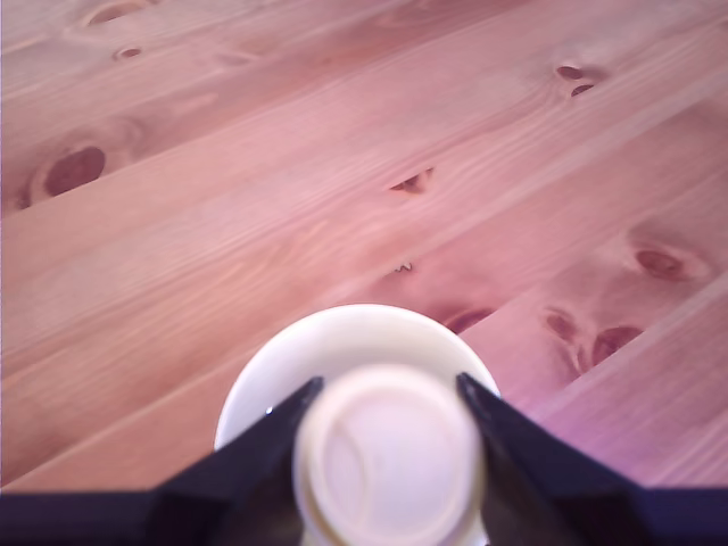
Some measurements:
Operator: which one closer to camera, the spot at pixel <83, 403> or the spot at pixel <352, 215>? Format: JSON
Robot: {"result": "spot at pixel <83, 403>"}
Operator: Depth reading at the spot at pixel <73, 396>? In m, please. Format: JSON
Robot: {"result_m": 0.228}
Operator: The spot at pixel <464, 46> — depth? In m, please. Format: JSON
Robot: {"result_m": 0.356}
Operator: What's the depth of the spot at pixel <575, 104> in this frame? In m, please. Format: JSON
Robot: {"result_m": 0.328}
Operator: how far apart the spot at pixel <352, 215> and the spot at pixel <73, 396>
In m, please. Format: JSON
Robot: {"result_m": 0.158}
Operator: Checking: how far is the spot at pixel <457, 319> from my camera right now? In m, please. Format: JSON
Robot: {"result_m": 0.250}
